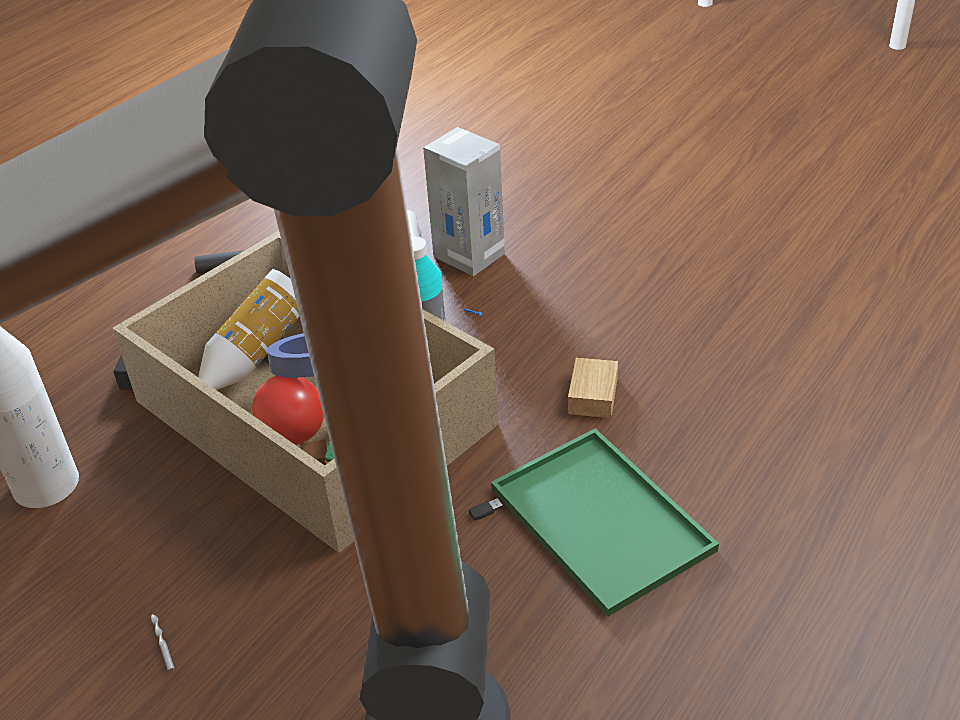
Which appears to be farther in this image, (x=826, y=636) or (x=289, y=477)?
(x=289, y=477)

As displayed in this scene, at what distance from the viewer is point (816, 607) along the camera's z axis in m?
1.176

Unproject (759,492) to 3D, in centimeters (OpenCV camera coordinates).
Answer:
(31.2, 14.8, 129.6)

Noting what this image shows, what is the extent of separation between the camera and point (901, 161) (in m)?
1.796

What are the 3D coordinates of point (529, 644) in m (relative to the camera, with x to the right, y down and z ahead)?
(0.049, 0.284, 1.159)

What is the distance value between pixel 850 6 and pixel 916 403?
1.115m

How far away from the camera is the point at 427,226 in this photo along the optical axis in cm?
172.7

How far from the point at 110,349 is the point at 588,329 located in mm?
636

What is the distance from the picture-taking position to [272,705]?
3.679ft

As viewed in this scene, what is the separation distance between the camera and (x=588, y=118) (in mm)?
1944

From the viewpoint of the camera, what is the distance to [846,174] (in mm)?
1776

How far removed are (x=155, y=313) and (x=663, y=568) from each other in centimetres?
67.7

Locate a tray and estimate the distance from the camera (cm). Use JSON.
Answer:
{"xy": [604, 520], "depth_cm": 127.3}

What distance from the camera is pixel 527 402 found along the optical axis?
1.427 metres

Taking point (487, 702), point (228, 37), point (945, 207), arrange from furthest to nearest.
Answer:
point (228, 37) > point (945, 207) > point (487, 702)

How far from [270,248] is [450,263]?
0.268 meters

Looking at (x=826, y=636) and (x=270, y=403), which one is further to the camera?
(x=270, y=403)

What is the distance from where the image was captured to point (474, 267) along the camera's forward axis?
5.312ft
